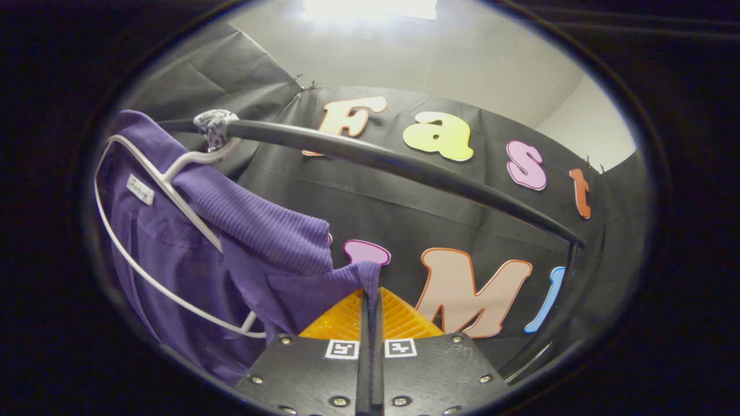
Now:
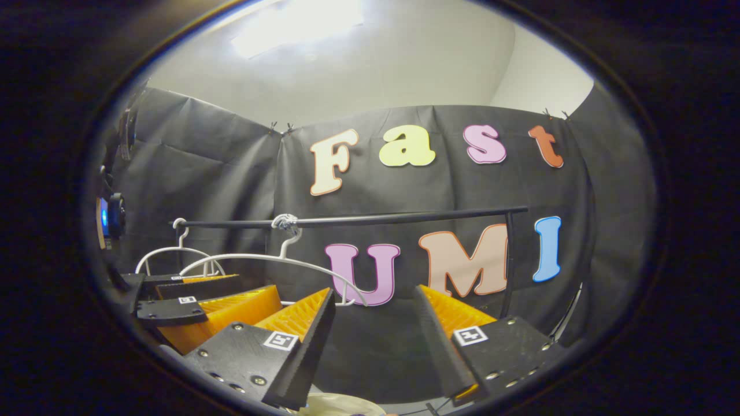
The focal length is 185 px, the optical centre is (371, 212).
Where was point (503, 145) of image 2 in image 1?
[544, 174]
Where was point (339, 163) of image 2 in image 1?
[351, 126]
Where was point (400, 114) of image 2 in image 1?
[442, 103]
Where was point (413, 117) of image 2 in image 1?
[455, 109]
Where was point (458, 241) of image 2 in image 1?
[471, 268]
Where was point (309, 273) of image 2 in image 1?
hidden
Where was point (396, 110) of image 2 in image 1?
[438, 98]
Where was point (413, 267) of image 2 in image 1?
[399, 286]
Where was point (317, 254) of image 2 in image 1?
hidden
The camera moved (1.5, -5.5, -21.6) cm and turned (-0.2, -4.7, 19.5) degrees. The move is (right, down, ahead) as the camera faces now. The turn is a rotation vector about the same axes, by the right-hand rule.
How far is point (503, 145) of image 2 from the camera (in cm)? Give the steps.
In image 1: (544, 174)
Lens distortion: too large to triangulate
Depth ≈ 63.8 cm
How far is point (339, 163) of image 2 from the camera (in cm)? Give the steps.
In image 1: (351, 126)
Lens distortion: too large to triangulate
Depth ≈ 83.3 cm
